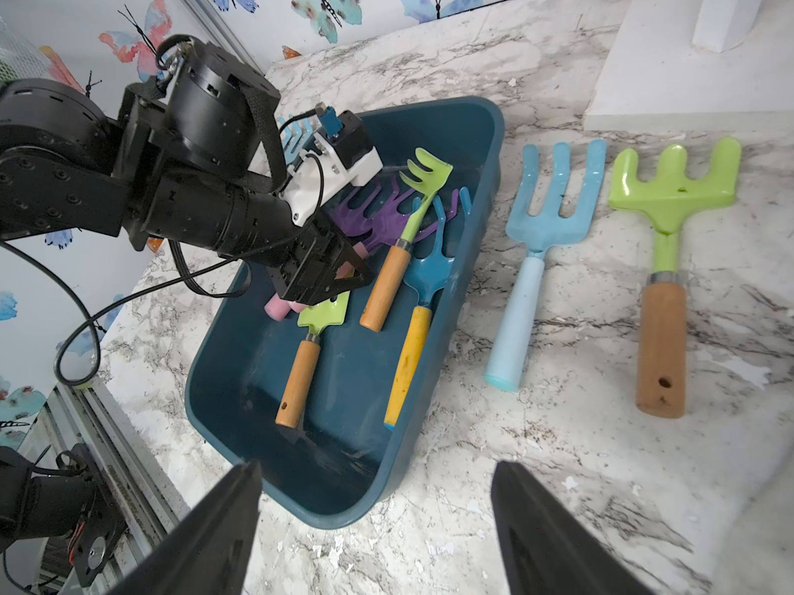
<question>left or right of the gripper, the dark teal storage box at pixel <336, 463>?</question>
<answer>From what I can see, left.</answer>
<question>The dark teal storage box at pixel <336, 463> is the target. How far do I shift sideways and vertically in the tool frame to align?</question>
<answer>The gripper should go 2.8 cm left and 16.7 cm down.</answer>
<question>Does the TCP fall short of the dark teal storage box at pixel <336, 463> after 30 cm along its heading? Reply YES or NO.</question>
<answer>NO.</answer>
